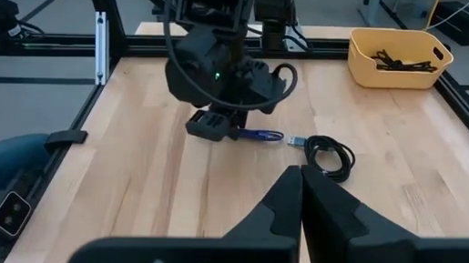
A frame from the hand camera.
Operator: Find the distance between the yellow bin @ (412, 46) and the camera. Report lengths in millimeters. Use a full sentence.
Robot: The z-distance from the camera to the yellow bin @ (412, 46) is 689mm.
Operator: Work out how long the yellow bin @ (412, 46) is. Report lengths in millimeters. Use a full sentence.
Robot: The longest visible dimension of the yellow bin @ (412, 46) is 213mm.
